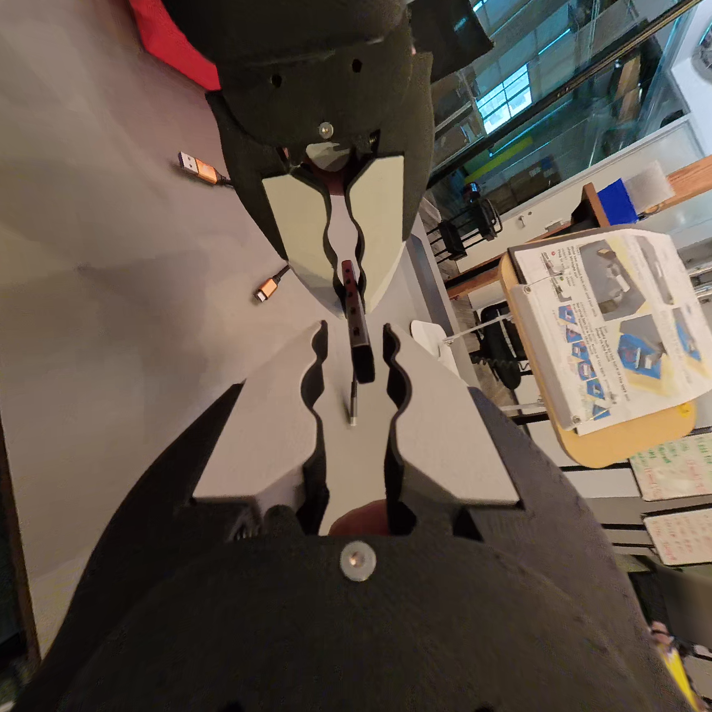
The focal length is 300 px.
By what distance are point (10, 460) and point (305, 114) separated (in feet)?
0.626

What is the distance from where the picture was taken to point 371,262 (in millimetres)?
168

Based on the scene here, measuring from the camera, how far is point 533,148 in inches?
173.02

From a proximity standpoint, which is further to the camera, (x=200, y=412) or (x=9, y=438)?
(x=200, y=412)

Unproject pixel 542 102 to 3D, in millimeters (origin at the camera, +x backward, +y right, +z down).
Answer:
(-1473, 919, -1252)

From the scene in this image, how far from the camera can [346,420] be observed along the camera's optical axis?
0.308 meters

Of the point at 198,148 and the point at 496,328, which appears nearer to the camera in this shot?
the point at 198,148

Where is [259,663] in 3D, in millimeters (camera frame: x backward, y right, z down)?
(-40, -13, 41)

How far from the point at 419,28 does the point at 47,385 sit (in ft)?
4.926

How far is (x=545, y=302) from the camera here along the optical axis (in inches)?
17.36

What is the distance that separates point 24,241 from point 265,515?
0.199 meters

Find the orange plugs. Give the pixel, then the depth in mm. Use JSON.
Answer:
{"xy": [266, 289], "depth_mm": 266}

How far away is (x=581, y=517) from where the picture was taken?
0.198 ft

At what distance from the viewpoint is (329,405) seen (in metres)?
0.294

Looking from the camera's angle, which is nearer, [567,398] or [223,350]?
[223,350]

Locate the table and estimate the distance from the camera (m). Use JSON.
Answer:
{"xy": [115, 308], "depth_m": 0.177}

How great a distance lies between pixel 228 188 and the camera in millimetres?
278

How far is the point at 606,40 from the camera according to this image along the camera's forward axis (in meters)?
3.137

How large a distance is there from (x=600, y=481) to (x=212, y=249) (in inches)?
205.48
